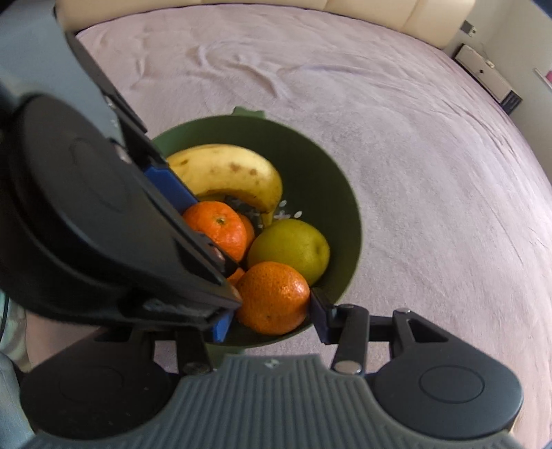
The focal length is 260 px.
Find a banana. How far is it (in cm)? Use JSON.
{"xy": [213, 169], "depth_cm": 17.3}
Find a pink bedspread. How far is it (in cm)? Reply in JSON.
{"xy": [453, 190], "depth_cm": 36.6}
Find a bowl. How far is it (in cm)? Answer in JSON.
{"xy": [317, 189], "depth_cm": 23.2}
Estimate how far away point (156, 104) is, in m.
0.310
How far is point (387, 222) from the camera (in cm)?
29.9
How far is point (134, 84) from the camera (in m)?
0.325
